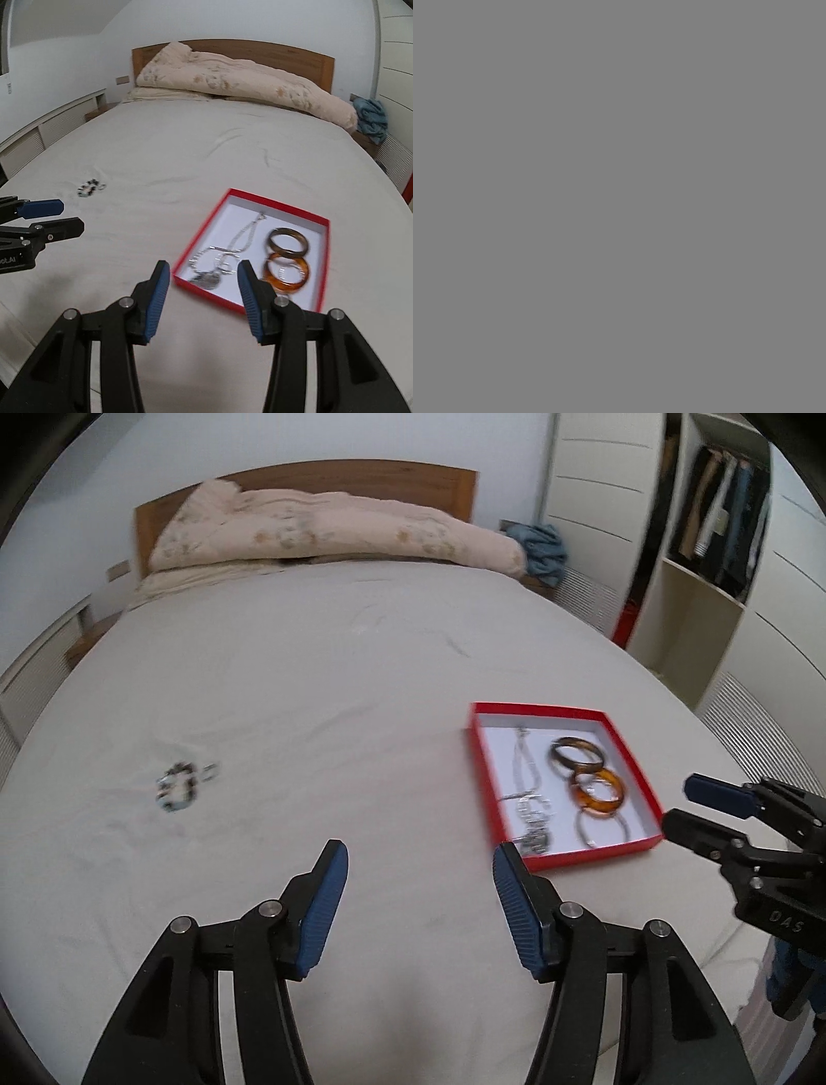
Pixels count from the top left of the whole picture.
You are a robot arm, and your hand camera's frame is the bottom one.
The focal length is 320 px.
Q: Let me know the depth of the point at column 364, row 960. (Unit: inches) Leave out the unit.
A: 8.1
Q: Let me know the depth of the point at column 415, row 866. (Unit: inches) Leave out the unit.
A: 10.5
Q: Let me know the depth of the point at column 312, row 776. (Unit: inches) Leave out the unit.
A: 12.7
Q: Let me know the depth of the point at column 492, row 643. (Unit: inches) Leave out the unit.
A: 23.5
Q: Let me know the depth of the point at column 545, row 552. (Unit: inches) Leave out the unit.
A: 52.4
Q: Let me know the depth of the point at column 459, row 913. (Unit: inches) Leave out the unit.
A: 9.4
